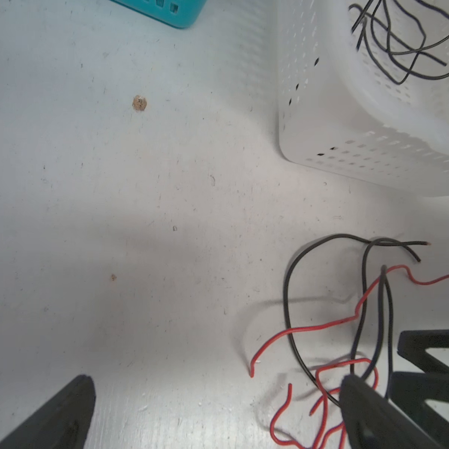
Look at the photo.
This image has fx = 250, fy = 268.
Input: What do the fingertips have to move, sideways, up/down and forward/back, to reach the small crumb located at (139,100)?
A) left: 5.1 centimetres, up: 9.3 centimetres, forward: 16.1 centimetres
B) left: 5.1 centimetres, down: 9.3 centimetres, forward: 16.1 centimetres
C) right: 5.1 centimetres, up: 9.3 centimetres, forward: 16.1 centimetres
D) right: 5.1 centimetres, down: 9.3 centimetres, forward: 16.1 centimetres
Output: A) left: 5.1 centimetres, up: 9.3 centimetres, forward: 16.1 centimetres
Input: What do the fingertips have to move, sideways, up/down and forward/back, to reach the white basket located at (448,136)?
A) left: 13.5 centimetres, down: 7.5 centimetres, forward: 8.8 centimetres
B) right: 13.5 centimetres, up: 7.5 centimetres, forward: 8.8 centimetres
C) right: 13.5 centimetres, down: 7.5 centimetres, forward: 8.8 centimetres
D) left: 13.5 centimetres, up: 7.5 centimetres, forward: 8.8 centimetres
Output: B) right: 13.5 centimetres, up: 7.5 centimetres, forward: 8.8 centimetres
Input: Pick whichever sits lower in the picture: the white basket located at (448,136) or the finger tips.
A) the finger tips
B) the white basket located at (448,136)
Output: A) the finger tips
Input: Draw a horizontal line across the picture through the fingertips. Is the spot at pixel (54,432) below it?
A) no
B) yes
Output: B) yes
